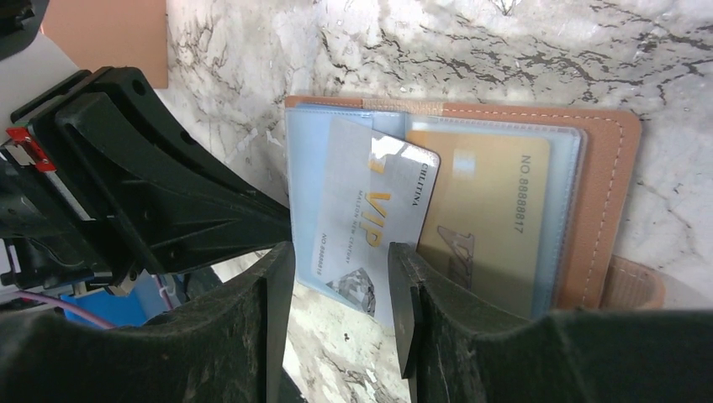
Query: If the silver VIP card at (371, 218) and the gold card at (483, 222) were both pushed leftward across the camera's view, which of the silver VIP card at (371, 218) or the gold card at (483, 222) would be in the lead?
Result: The silver VIP card.
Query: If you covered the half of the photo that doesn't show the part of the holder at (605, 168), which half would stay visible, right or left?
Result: Right.
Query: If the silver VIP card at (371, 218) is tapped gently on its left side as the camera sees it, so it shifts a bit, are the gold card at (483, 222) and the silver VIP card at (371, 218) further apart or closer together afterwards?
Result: Closer together.
